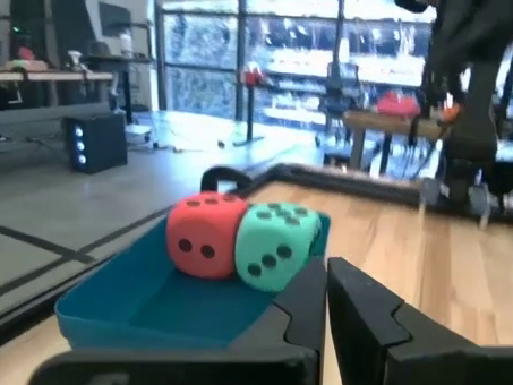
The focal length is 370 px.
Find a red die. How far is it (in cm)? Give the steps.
Pixel: (203, 236)
Edge pixels: (168, 225), (234, 240)
Apparent size = √((234 - 168)² + (240 - 225)²) = 68 px
Real size ≈ 7.5 cm
Depth = focal length × real size / apparent size = 370 × 7.5 / 68 = 40.8 cm
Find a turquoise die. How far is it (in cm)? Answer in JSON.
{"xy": [275, 245], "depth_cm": 38.3}
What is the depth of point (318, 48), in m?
4.339
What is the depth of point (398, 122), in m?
1.838
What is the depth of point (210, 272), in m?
0.411
